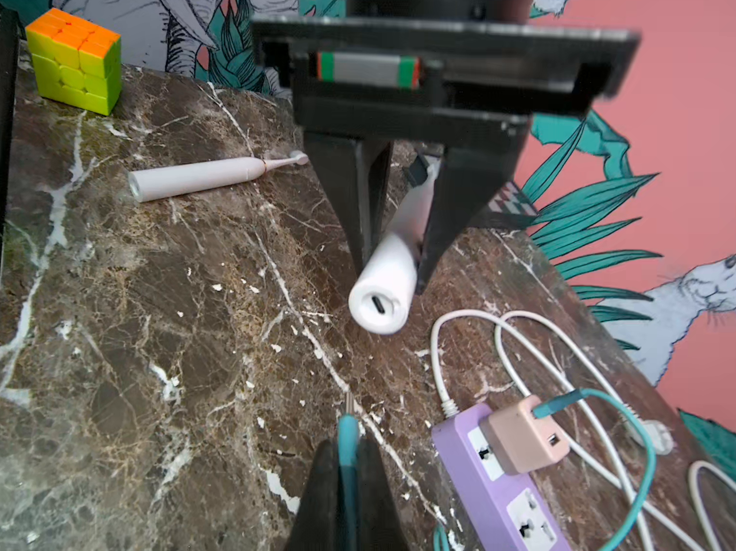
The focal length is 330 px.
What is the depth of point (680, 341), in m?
0.490
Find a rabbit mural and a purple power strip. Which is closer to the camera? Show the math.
Rabbit mural: pixel (716, 287), depth ≈ 45.7 cm
Purple power strip: pixel (487, 493), depth ≈ 23.7 cm
Depths: 23.7 < 45.7
Answer: purple power strip
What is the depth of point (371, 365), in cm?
29.4
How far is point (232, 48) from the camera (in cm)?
48.5
